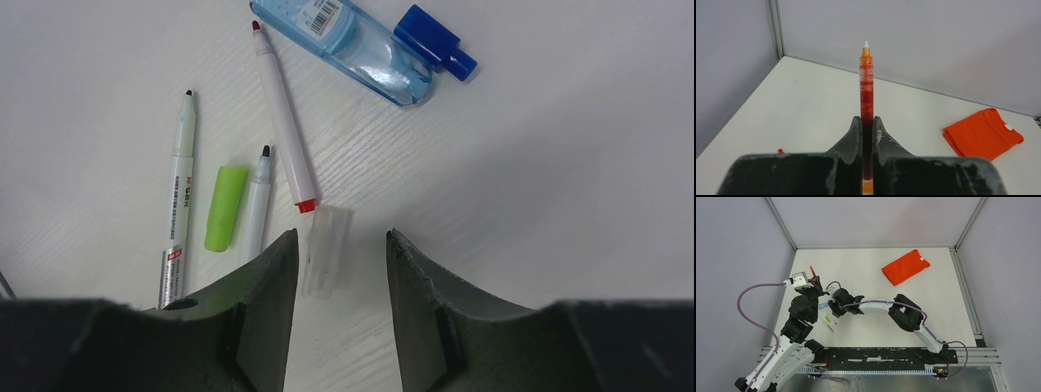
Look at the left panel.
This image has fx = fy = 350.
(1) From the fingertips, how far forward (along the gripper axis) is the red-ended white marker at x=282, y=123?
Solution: 0.042 m
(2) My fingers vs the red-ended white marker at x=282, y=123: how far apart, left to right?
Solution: Left: 0.026 m
